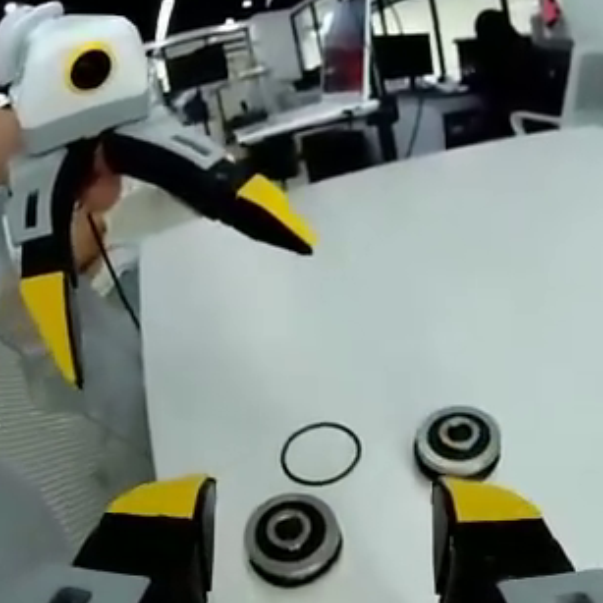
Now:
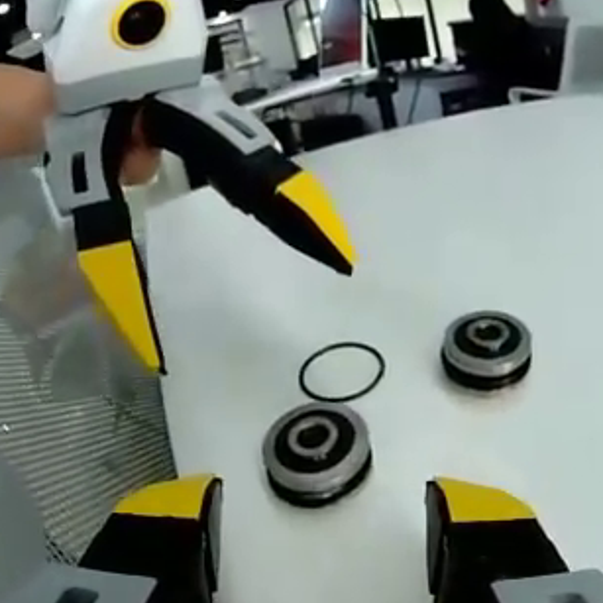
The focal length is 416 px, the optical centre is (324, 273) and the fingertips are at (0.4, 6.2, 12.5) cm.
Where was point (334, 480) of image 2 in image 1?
[308, 568]
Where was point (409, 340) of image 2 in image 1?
[387, 424]
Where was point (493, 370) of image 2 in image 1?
[463, 470]
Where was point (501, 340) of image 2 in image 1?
[472, 441]
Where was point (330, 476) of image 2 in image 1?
[304, 564]
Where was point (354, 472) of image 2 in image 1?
[326, 560]
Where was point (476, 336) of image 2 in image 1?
[447, 437]
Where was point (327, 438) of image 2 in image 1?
[301, 532]
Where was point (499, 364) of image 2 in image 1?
[469, 465]
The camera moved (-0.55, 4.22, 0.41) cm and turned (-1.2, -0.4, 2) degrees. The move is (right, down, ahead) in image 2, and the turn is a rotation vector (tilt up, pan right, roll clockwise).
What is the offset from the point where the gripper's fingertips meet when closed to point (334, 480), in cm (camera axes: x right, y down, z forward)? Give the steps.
Match in image 1: (308, 568)
Lens distortion: too large to triangulate
Depth ≈ 13.3 cm
Right of the camera ≈ 0.4 cm
Down from the camera ≈ 7.3 cm
From the fingertips = (right, down, depth) - fingertips = (0.4, 7.3, 13.3) - (0.4, 6.2, 12.5) = (0.0, 1.1, 0.8) cm
Between the fingers? maybe
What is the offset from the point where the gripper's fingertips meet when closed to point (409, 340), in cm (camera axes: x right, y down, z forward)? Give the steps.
Match in image 1: (387, 424)
Lens distortion: too large to triangulate
Depth ≈ 21.6 cm
Right of the camera = (x - centre x) * depth / focal length = (409 - 324) * 21.6 / 416 = 4.4 cm
Down from the camera = (y - centre y) * depth / focal length = (340 - 273) * 21.6 / 416 = 3.5 cm
From the fingertips = (right, down, depth) - fingertips = (4.4, 3.5, 21.6) - (0.4, 6.2, 12.5) = (4.0, -2.7, 9.1) cm
Between the fingers? no
